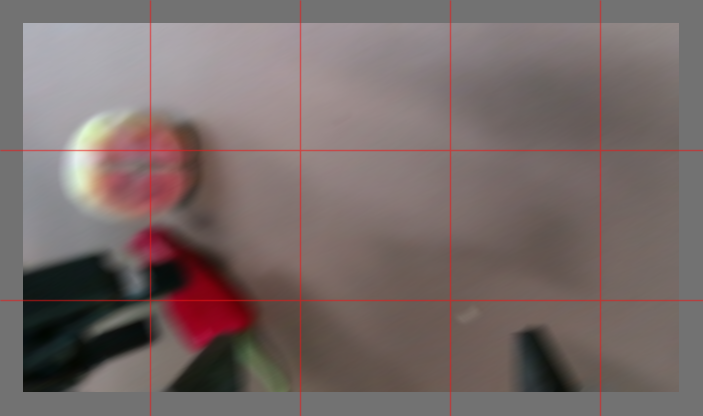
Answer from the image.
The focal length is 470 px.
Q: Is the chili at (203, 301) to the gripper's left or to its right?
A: For the chili at (203, 301), it's left.
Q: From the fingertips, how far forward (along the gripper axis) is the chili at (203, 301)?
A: About 5.9 in.
